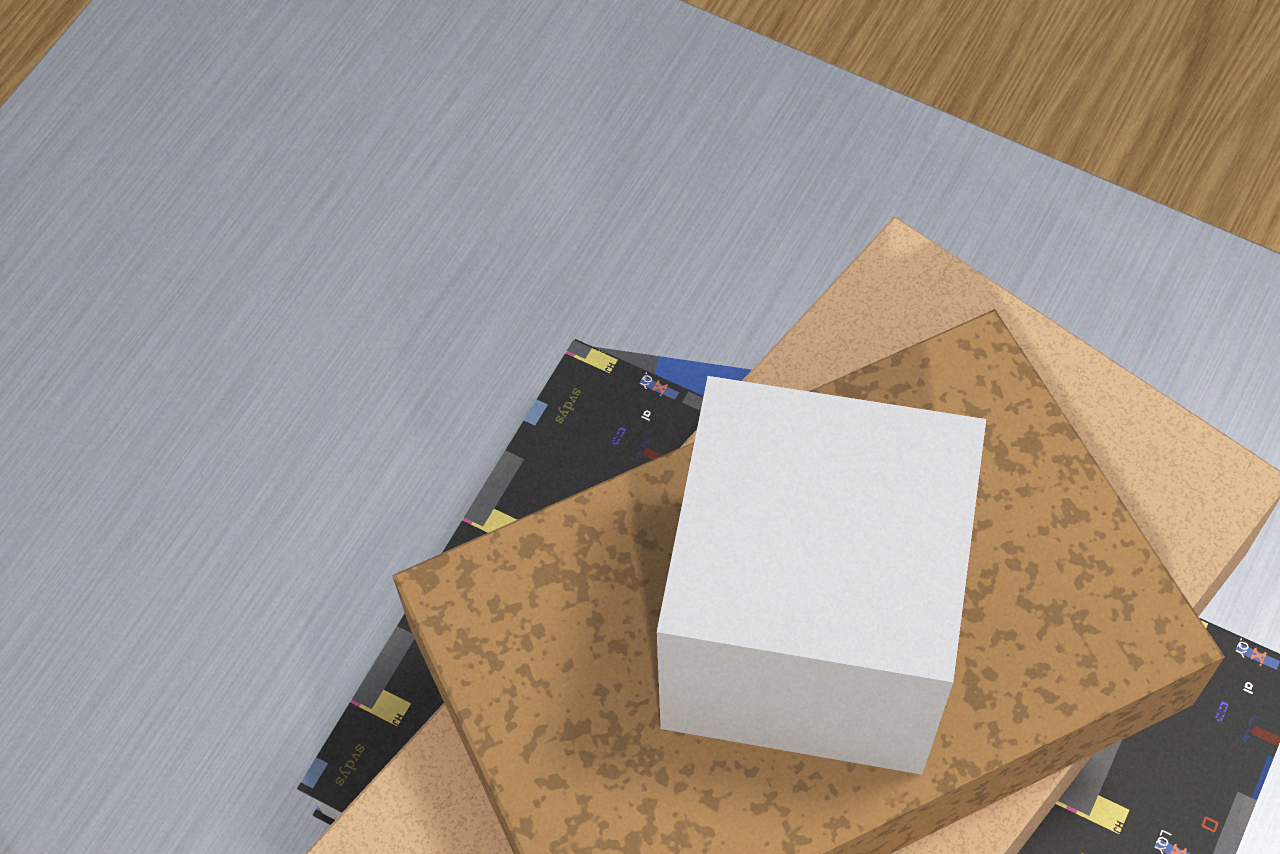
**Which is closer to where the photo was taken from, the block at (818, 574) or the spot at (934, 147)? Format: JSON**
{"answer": "block at (818, 574)"}

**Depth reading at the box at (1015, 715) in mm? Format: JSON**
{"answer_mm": 398}

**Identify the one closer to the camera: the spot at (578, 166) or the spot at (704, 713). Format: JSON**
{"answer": "spot at (704, 713)"}

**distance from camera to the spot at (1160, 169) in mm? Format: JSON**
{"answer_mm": 1603}

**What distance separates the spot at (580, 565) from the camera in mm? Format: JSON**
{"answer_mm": 416}

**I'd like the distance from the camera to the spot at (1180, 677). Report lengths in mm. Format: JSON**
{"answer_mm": 402}

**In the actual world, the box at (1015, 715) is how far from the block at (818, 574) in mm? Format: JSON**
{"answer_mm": 68}

